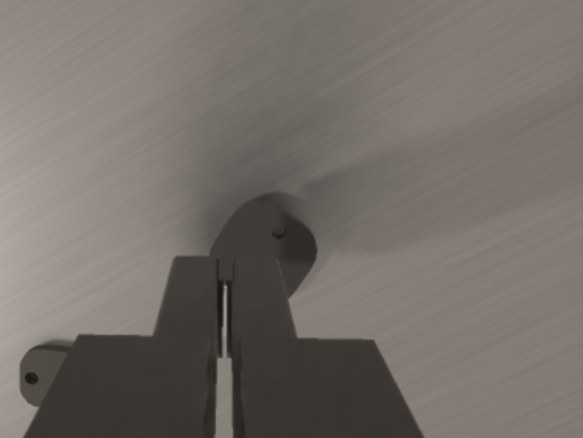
What's the depth to the spot at 505,11? -> About 6.2 inches.
So how far away from us is the key near 260,240 in this picture? -> About 6.5 inches.
Need the closer of the spot at 97,53 and the spot at 469,313 to the camera. -> The spot at 97,53.
how far away is the spot at 250,147 from the camera in this shot -> About 6.4 inches.
What depth would a depth sensor at the camera report for the spot at 510,74? -> About 6.4 inches.
